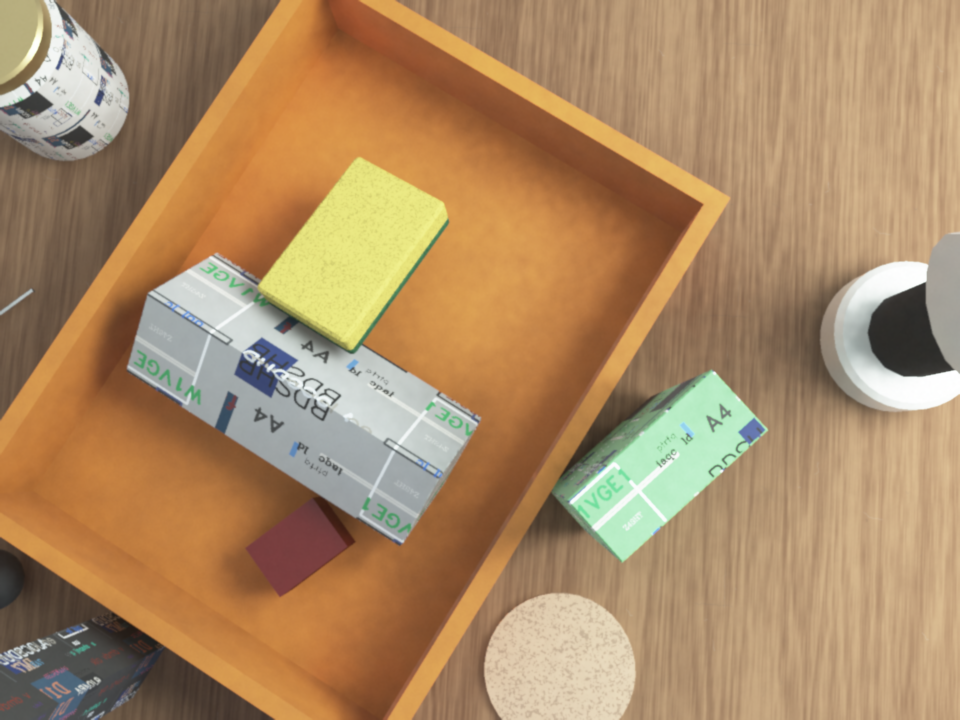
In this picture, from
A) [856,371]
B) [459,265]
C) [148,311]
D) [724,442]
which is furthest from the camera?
[459,265]

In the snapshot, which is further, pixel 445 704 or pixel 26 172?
pixel 26 172

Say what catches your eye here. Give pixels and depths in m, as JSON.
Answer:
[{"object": "coaster", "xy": [559, 661], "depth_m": 0.616}]

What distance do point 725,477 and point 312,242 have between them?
1.006 ft

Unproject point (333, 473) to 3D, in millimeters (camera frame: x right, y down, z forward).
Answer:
(-87, 67, 566)

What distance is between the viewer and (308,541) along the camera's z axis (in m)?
0.595

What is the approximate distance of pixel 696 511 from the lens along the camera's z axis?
628 mm

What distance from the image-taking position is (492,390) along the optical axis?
0.637m

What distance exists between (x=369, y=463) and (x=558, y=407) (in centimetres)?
14.5

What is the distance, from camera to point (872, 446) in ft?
2.064

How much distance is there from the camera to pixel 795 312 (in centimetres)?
64.0

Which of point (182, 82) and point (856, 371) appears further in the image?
point (182, 82)

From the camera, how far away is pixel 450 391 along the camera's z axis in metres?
0.637

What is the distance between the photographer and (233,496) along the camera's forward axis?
634 millimetres

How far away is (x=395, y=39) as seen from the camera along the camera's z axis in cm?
61.9

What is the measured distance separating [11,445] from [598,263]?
38.6cm

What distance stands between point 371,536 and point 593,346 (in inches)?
7.62

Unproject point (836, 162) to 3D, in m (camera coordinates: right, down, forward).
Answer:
(0.243, -0.134, 0.650)
